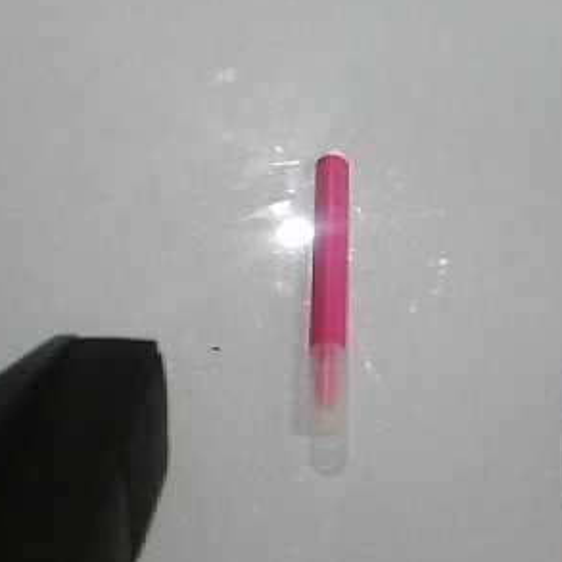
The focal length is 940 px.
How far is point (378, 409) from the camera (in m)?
0.382
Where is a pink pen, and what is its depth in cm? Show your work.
Position in the image: (330, 240)
Endpoints: (326, 472), (332, 154)
Span in the image = sqrt((332 - 326)^2 + (472 - 154)^2) = 318 px
Actual span: about 14.2 cm
Distance = focal length * actual span / span in the image = 940 * 14.2 / 318 = 42.0 cm
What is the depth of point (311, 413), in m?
0.380
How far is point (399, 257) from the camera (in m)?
0.419
